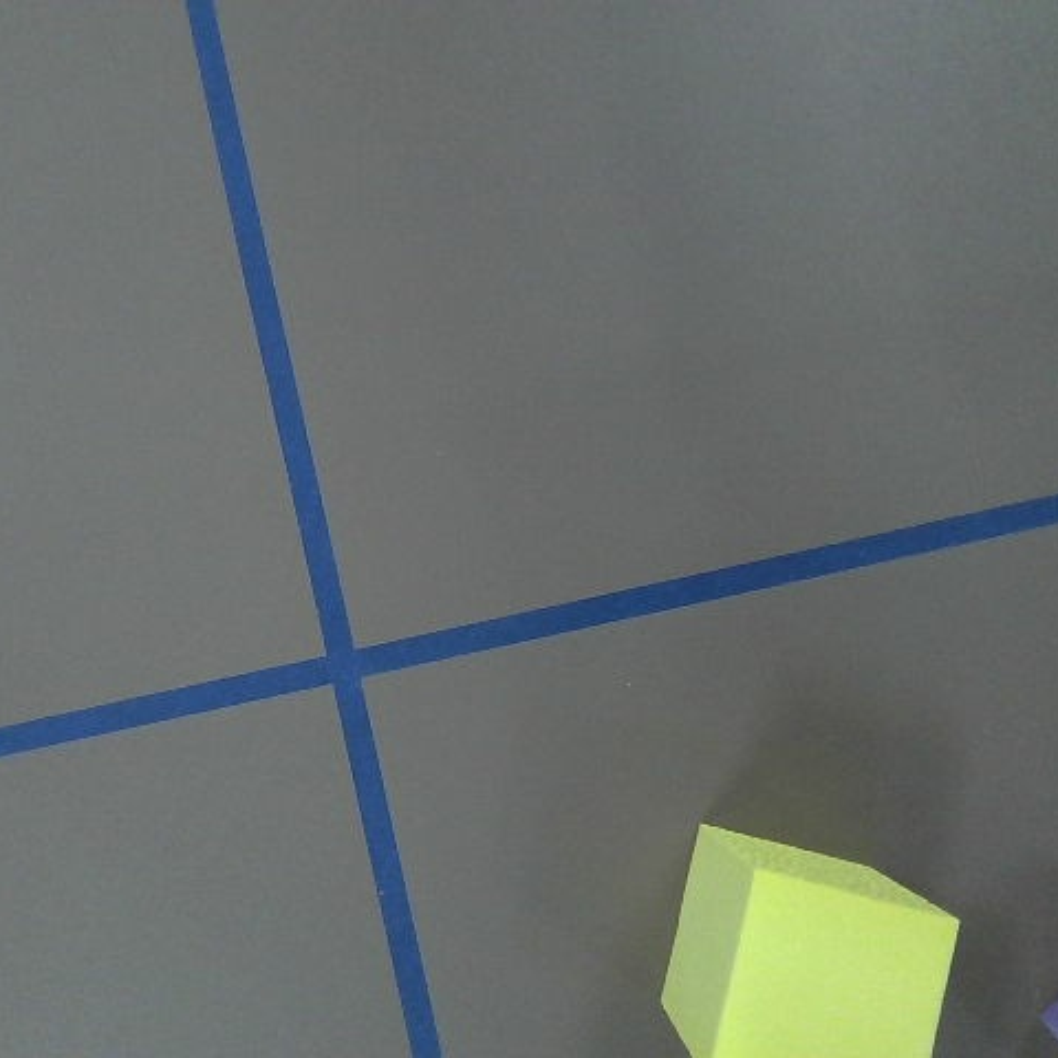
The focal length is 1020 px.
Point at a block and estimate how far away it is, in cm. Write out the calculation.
Location: (805, 957)
Endpoints: (677, 935), (942, 993)
Apparent span = sqrt((942 - 677)^2 + (993 - 935)^2) = 271 px
True span ≈ 8.0 cm
Depth = focal length * true span / apparent span = 1020 * 8.0 / 271 = 30.1 cm
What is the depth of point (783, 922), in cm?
29.3
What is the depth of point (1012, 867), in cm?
35.5
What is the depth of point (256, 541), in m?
0.364
